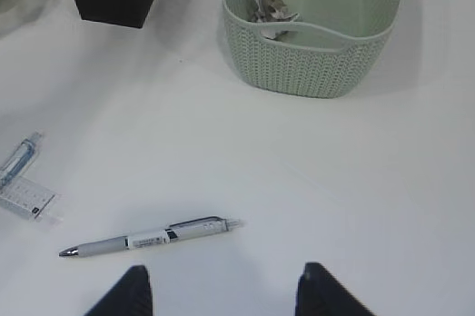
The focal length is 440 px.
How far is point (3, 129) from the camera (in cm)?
43.4
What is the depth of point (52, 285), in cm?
35.8
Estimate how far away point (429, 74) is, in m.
0.458
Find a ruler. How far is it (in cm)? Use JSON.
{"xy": [23, 196], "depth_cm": 39.4}
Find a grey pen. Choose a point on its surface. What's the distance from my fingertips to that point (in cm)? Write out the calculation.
Where the fingertips would meet: at (221, 276), depth ≈ 12.1 cm
Grey pen: at (211, 225), depth ≈ 37.1 cm
Ahead = object depth − fingertip depth = 37.1 − 12.1 = 25.0 cm
Right of the fingertips ≈ -1.1 cm
Down from the fingertips ≈ 1.0 cm
Total distance = √(ahead² + right² + down²) = √(25.0² + (-1.1)² + 1.0²) = 25.0 cm
